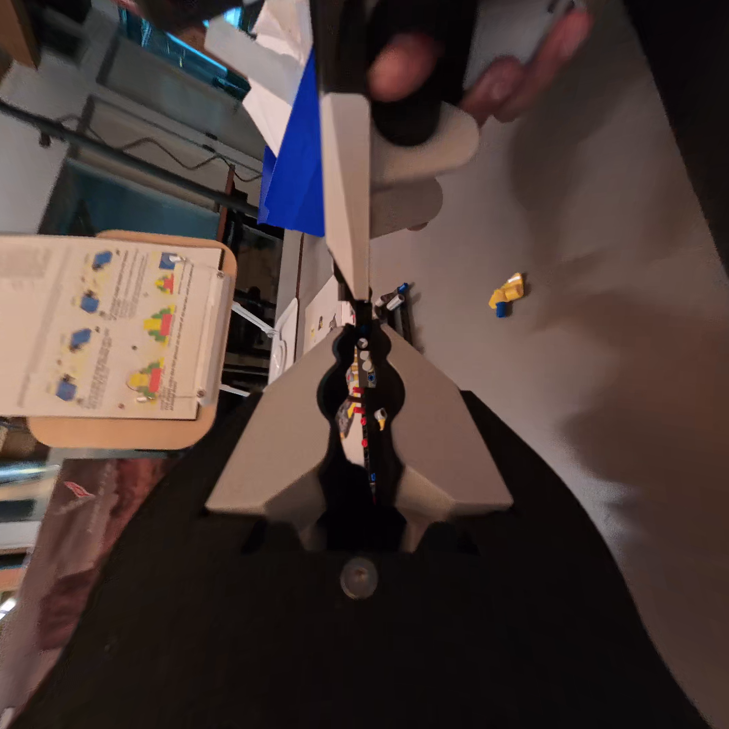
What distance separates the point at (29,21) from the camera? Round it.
Approx. 321 cm

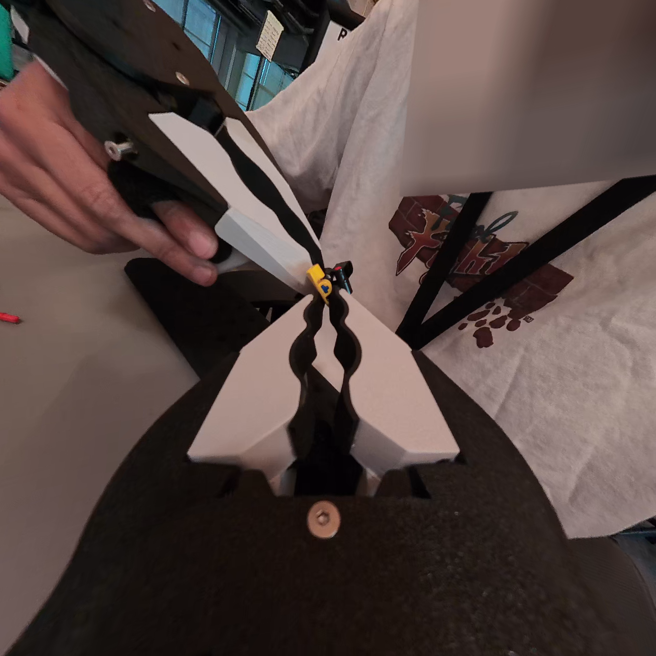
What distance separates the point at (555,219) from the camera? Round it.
Approx. 18 cm

